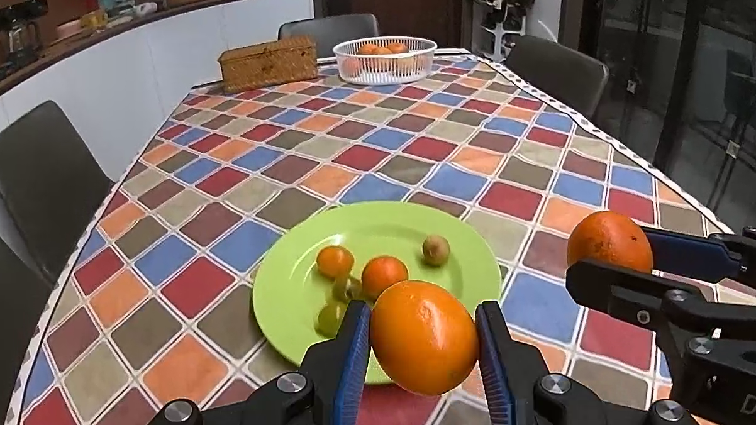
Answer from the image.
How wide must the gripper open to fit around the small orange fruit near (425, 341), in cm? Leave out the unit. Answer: 3.5
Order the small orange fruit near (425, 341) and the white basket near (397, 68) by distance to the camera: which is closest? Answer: small orange fruit
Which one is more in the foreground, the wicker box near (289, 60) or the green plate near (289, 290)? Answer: green plate
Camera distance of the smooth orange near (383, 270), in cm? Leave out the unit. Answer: 31.0
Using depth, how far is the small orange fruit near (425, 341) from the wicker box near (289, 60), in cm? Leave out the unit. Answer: 93.1
